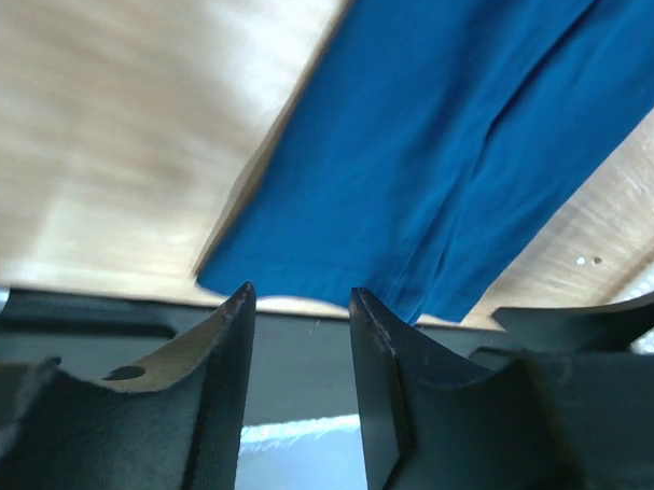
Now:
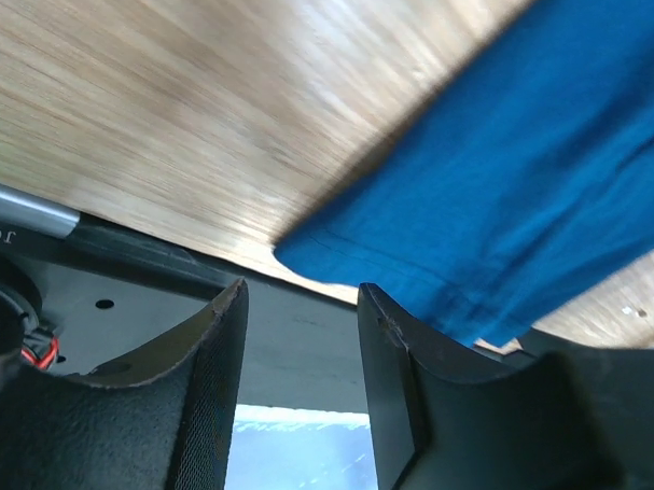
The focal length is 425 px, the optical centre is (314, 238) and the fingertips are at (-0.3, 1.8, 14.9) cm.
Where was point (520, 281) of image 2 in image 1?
[433, 259]
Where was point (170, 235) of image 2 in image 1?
[99, 289]
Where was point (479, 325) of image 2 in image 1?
[410, 306]
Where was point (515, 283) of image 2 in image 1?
[429, 262]
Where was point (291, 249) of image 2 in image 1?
[211, 277]
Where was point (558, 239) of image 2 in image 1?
[456, 214]
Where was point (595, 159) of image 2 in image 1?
[455, 139]
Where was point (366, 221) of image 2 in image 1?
[269, 237]
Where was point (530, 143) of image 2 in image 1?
[391, 138]
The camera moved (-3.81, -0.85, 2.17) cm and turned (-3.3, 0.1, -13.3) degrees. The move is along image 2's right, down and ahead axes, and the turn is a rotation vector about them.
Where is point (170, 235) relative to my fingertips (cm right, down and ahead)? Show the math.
Match in image 1: (99, 289)
Lens distortion: small
Without the rotation = (99, 289) rotated by (3.3, -0.1, 13.3) degrees = (95, 214)
Parallax in x = 95 - 170 = -75 px
Pixels from centre = 95 - 314 = -219 px
Depth = (focal length * move right - pixels from centre * move ahead) / parallax = (425 * (-3.81) - (-219) * 2.17) / (-75) = (-1619.25 - (-475.23)) / (-75) = -1144.02 / (-75) = 15.3 cm
Right of the camera = (x - centre x) * depth / focal length = (170 - 314) * 15.3 / 425 = -5.2 cm
Down from the camera = (y - centre y) * depth / focal length = (235 - 238) * 15.3 / 425 = -0.1 cm
From the fingertips = (right, down, depth) - fingertips = (-5.2, -0.1, 15.3) - (-0.3, 1.8, 14.9) = (-4.9, -1.9, 0.4) cm
Between the fingers? no
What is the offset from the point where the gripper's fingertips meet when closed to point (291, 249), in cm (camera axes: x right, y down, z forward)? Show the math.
Match in image 1: (211, 277)
Lens distortion: small
Without the rotation = (211, 277) rotated by (3.3, -0.1, 13.3) degrees = (207, 228)
Parallax in x = 207 - 291 = -84 px
Pixels from centre = 207 - 314 = -107 px
Depth = (focal length * move right - pixels from centre * move ahead) / parallax = (425 * (-3.81) - (-107) * 2.17) / (-84) = (-1619.25 - (-232.19)) / (-84) = -1387.06 / (-84) = 16.5 cm
Right of the camera = (x - centre x) * depth / focal length = (291 - 314) * 16.5 / 425 = -0.9 cm
Down from the camera = (y - centre y) * depth / focal length = (249 - 238) * 16.5 / 425 = 0.4 cm
From the fingertips = (right, down, depth) - fingertips = (-0.9, 0.4, 16.5) - (-0.3, 1.8, 14.9) = (-0.6, -1.4, 1.6) cm
Between the fingers? no
